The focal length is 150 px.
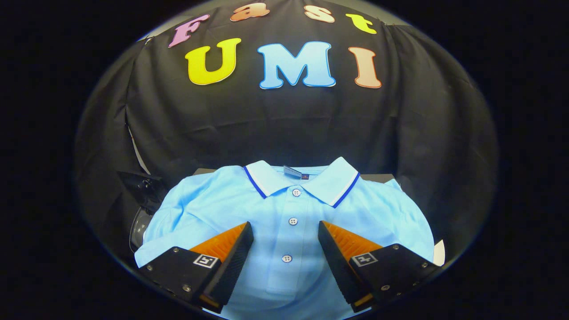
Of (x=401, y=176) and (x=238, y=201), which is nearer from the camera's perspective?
(x=238, y=201)

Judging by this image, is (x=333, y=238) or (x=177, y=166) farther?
(x=177, y=166)

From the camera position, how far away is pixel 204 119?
641 mm

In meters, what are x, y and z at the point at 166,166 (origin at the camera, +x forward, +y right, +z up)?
(0.701, -0.797, -0.001)

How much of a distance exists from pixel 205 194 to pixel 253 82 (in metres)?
0.636

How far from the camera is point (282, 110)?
2.155ft

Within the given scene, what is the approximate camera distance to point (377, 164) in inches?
30.81

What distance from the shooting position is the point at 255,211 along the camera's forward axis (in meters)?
0.164

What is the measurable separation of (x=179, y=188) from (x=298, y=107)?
623 mm

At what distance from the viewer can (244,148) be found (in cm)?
76.9

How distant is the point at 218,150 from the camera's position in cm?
75.3

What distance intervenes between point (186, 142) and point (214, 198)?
2.383 ft

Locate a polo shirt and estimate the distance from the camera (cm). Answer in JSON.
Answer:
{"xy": [284, 222], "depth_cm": 15.0}

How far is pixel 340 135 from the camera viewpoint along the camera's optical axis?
0.713m

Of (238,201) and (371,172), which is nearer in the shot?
(238,201)

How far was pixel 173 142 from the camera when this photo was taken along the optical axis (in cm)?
65.0

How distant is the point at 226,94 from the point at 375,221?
77.6cm

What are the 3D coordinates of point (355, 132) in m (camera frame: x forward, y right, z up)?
(0.699, 0.355, 0.202)
